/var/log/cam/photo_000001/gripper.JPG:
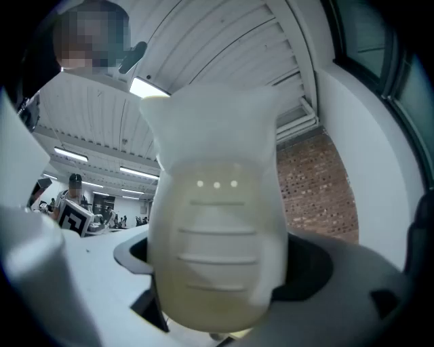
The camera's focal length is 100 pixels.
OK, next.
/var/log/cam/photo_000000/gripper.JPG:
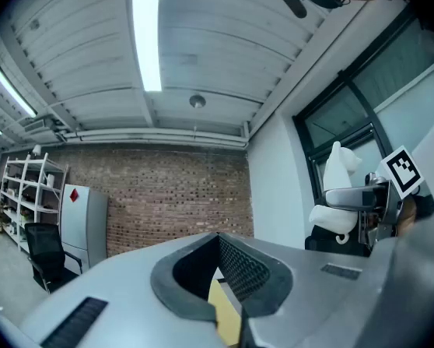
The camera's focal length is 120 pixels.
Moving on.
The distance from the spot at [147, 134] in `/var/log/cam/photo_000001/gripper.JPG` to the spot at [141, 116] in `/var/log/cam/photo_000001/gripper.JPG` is forty-five centimetres.
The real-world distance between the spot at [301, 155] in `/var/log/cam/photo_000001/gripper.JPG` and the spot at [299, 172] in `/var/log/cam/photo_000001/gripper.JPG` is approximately thirty-one centimetres.
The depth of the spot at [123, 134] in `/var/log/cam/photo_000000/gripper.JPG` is one hundred sixty-two centimetres.
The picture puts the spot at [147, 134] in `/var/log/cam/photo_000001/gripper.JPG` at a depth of one hundred seventy-three centimetres.
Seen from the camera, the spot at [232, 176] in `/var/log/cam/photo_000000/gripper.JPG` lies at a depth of two hundred twenty-two centimetres.
